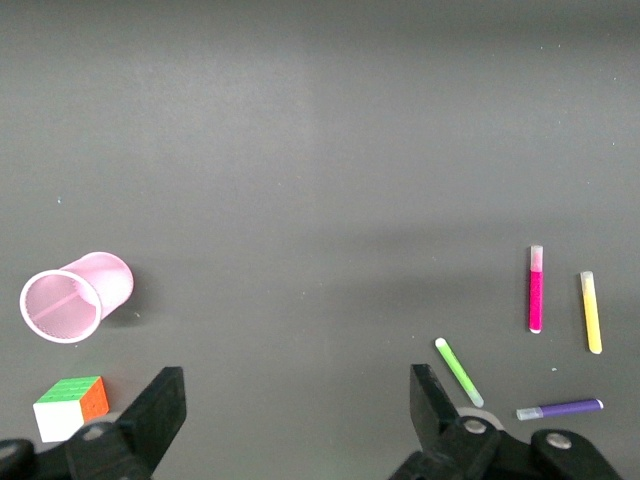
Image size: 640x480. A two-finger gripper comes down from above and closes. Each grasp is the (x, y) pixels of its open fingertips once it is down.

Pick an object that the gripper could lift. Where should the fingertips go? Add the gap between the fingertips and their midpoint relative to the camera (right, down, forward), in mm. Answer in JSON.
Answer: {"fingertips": [[65, 257], [119, 312]], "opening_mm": 90, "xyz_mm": [-280, 50, 468]}

